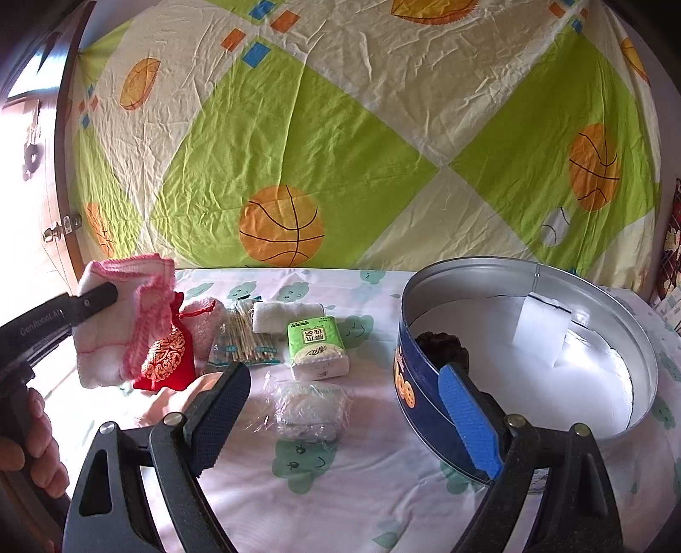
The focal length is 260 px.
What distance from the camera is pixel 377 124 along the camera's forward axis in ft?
0.961

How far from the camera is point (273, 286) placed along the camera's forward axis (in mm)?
406

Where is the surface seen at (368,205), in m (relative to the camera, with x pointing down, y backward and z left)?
(-0.127, -0.363, -0.036)

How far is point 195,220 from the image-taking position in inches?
16.10

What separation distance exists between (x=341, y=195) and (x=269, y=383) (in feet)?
0.878

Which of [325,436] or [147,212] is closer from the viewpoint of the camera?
[325,436]

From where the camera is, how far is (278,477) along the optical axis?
140 millimetres

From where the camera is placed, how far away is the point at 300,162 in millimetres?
334

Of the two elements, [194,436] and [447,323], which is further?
[447,323]

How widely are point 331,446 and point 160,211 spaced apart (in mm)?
508

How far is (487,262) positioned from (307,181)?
267mm

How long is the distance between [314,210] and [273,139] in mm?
126

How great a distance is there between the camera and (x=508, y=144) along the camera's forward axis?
0.918ft

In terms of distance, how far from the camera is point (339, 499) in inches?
4.97

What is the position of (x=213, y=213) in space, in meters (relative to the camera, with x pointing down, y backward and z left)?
(-0.137, -0.397, 0.223)

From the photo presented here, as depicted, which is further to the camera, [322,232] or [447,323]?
[322,232]

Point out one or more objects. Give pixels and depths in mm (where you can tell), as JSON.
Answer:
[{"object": "rolled white towel", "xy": [285, 317], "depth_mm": 269}, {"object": "round blue tin", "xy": [425, 383], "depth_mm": 146}, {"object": "green tissue pack", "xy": [317, 348], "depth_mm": 226}, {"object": "clear plastic packet", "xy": [310, 408]}, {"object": "cloud-print tablecloth", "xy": [340, 488], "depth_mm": 133}, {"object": "red drawstring pouch", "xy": [166, 353], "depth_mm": 211}]

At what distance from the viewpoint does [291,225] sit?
0.391m
